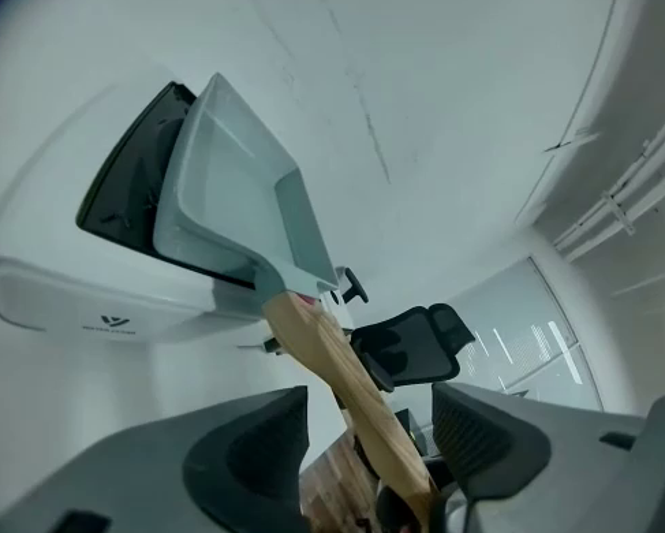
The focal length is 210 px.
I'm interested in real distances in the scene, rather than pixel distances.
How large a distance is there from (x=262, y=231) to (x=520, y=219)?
225.8 centimetres

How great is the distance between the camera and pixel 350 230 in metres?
0.880

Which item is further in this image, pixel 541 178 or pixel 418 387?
pixel 418 387

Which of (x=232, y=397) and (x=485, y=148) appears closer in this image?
(x=232, y=397)

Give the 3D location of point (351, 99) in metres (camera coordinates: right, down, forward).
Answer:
(0.030, -0.407, 0.436)

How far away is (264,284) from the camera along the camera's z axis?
126mm

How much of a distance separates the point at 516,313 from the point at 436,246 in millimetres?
1308

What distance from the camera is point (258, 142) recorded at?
0.784 ft

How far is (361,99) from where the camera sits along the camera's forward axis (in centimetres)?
44.0

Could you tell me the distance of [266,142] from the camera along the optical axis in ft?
0.804

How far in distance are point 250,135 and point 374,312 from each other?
2.083 metres

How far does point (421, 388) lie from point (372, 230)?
1.773 m

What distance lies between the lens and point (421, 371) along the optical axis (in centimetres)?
86.8

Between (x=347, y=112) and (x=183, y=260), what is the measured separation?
537 mm

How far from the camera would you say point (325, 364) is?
0.097m

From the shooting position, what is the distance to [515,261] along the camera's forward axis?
1690 mm

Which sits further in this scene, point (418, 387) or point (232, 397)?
point (418, 387)

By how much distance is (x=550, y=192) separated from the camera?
1.171 meters

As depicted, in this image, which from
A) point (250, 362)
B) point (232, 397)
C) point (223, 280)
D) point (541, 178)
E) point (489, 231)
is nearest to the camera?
point (223, 280)

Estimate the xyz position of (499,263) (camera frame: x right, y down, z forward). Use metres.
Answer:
(1.754, -0.076, 1.766)

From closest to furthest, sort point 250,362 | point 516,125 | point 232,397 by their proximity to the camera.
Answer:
point 232,397 < point 250,362 < point 516,125

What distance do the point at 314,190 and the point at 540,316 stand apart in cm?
240.3

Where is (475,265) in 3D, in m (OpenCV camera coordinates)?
(1.509, -0.036, 1.867)
